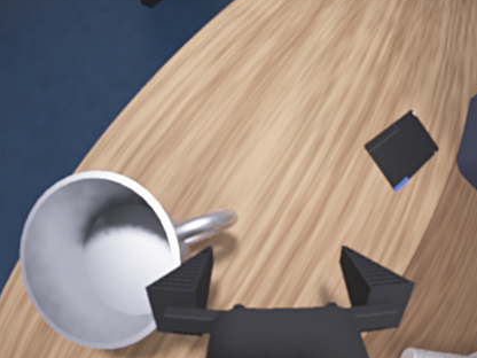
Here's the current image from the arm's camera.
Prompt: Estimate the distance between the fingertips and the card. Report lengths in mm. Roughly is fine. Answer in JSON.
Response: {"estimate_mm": 188}

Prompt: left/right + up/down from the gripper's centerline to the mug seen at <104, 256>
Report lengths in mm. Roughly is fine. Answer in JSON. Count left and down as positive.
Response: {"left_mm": 126, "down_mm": 33}

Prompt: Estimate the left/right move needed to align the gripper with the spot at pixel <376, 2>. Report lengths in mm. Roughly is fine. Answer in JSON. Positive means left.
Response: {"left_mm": -150}

